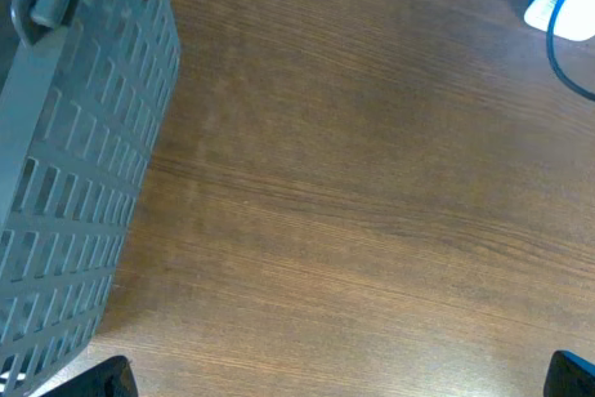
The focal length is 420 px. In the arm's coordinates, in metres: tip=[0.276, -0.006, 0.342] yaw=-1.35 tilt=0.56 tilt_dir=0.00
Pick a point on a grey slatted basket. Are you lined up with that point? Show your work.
Grey slatted basket: at (23, 285)
Spot straight below the gripper: (297, 288)
Error right in the image: about -0.160 m
Error up in the image: about 0.011 m
Image right, in the arm's axes = (cos(yaw), sin(yaw)) = (cos(-1.35), sin(-1.35)) = (0.219, -0.976)
Image up, in the arm's axes = (-sin(yaw), cos(yaw)) = (0.976, 0.219)
Move = error right * image right + error up * image up = -0.160 * (0.219, -0.976) + 0.011 * (0.976, 0.219) = (-0.024, 0.159) m
Goal = tip + move = (0.276, -0.006) + (-0.024, 0.159) = (0.252, 0.153) m
Length of the move = sqrt((-0.024)^2 + 0.159^2) = 0.161 m
Lined up (within 0.02 m)? 0.161 >= 0.02, so no
